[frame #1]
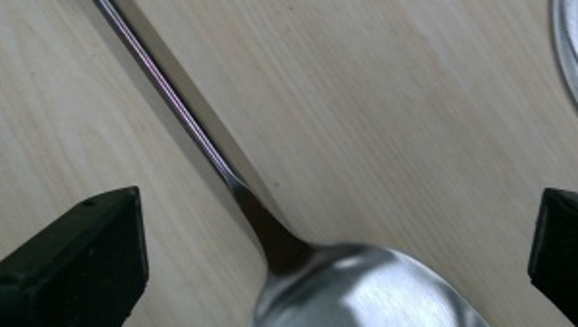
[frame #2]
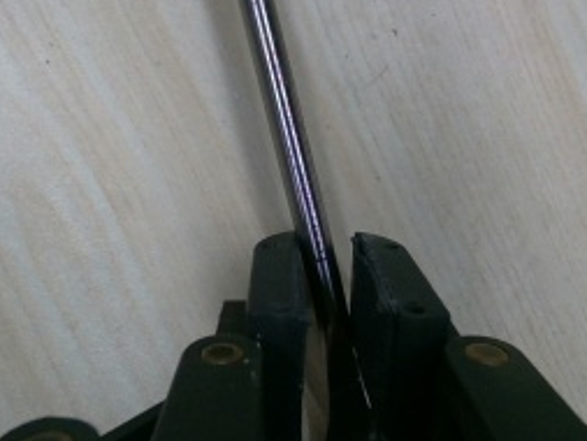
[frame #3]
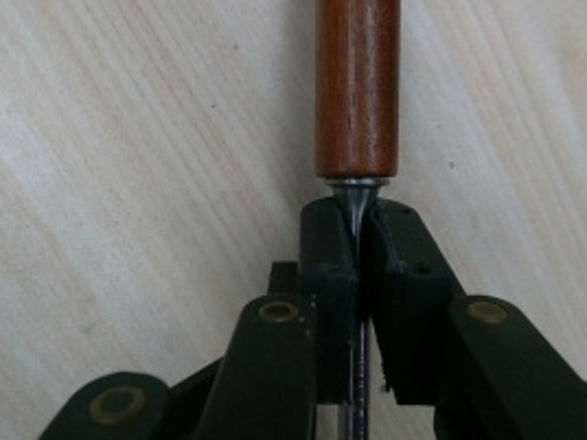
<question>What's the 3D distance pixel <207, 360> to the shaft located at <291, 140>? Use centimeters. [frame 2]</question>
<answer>About 5.9 cm.</answer>
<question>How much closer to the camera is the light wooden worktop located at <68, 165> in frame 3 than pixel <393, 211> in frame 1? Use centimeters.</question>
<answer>5.2 cm.</answer>
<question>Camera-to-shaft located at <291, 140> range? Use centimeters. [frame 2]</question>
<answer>About 11.3 cm.</answer>
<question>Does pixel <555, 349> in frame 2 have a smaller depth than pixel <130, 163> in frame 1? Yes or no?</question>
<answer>Yes.</answer>
